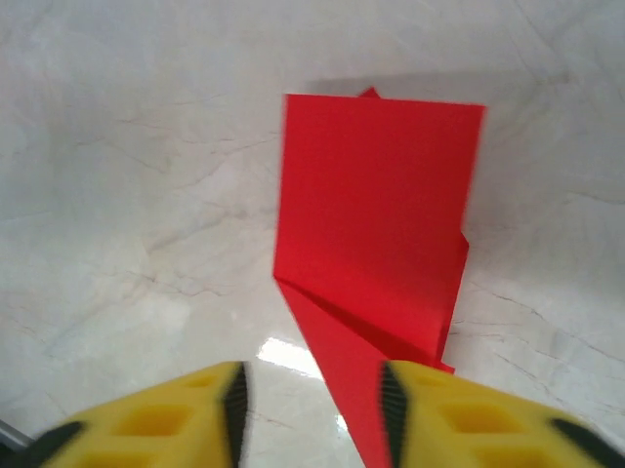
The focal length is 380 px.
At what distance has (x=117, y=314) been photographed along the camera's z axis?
25.5 cm

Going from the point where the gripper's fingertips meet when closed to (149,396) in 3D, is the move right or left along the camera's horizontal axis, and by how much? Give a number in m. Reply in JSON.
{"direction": "left", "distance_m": 0.031}

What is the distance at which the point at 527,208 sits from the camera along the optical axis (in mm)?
158

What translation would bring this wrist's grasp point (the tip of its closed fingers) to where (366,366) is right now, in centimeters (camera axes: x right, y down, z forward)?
(2.3, 2.0, 6.9)

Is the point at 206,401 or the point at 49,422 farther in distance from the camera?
the point at 49,422

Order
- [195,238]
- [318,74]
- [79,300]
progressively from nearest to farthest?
[318,74] < [195,238] < [79,300]

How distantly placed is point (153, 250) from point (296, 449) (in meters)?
0.14

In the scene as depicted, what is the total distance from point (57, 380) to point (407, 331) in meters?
0.27

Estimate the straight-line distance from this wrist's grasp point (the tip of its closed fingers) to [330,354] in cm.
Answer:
8.5

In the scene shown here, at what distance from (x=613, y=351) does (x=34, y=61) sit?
39.2 centimetres

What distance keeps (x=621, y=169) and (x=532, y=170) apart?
3.0cm

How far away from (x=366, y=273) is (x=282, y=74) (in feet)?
0.38

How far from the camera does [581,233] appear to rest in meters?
0.15

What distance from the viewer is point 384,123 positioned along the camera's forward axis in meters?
0.16

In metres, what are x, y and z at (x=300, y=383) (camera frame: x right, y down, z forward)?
(-0.004, 0.078, 0.202)

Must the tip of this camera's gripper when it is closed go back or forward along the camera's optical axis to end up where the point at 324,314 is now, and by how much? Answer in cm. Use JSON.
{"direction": "forward", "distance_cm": 8.3}

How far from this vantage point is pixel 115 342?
0.842 feet

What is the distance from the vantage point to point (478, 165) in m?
0.17

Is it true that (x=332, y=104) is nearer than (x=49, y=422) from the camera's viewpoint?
Yes

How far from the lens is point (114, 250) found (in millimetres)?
255

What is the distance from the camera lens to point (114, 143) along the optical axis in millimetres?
253

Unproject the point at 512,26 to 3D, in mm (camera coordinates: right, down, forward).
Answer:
(85, -87, 158)

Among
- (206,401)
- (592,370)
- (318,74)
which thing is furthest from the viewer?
(318,74)

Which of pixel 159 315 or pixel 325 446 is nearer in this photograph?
pixel 325 446

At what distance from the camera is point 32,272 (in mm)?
291

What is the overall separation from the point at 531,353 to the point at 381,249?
3.01 inches

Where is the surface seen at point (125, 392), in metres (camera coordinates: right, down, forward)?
(-0.122, 0.105, 0.254)
